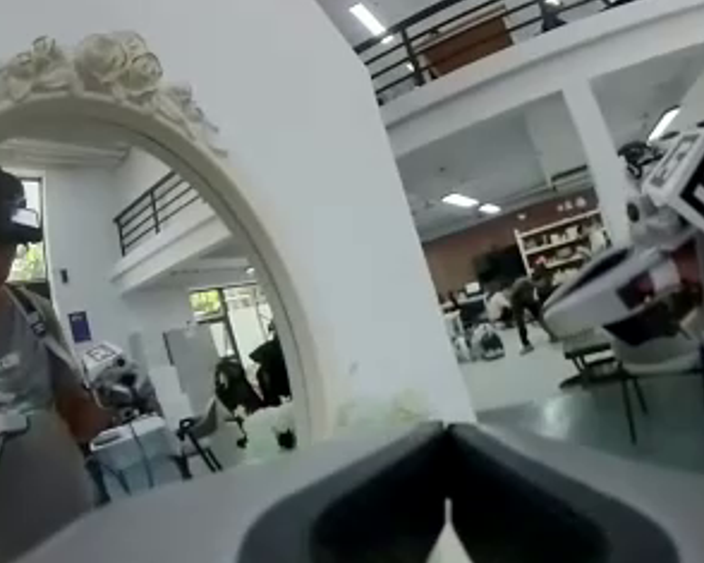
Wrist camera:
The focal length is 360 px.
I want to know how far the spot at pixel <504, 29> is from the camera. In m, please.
Roughly 2.659 metres from the viewpoint.
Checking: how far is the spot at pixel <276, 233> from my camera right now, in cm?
Its depth is about 53.5 centimetres.
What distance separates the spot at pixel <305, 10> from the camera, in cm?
Approximately 88.7 centimetres.
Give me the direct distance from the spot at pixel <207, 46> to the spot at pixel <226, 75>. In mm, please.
About 54 millimetres apart.
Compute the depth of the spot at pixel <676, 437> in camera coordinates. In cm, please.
Roughly 150.8 centimetres.
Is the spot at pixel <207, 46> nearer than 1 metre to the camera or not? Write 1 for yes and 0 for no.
1
